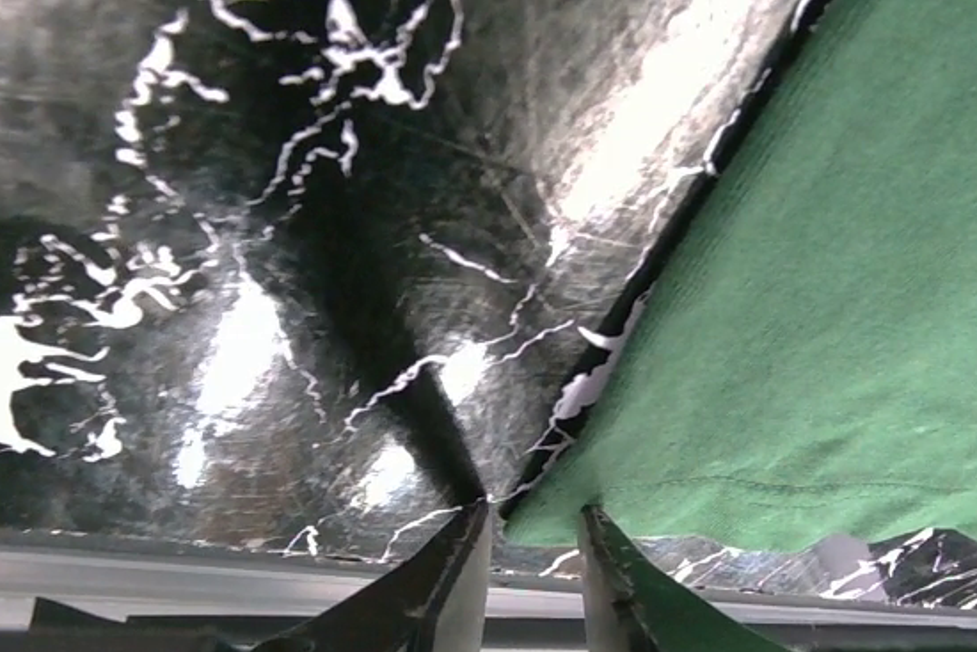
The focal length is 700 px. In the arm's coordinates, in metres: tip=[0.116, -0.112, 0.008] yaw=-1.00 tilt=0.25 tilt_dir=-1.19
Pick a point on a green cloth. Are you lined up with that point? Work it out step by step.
Green cloth: at (864, 357)
Spot straight below the gripper: (528, 519)
Gap right in the picture ≈ 0.066 m
Gap up in the picture ≈ 0.036 m
Picture right, in the arm's axes = (cos(yaw), sin(yaw)) = (cos(-1.00), sin(-1.00)) = (0.540, -0.841)
Picture up, in the arm's axes = (-sin(yaw), cos(yaw)) = (0.841, 0.540)
Move = gap right × picture right + gap up × picture up = 0.066 × (0.540, -0.841) + 0.036 × (0.841, 0.540) = (0.066, -0.036) m
Goal = tip + move = (0.116, -0.112) + (0.066, -0.036) = (0.182, -0.148) m
Length of the move = √(0.066² + (-0.036)²) = 0.075 m
Lined up (within 0.02 m)? 0.075 ≥ 0.02, so no
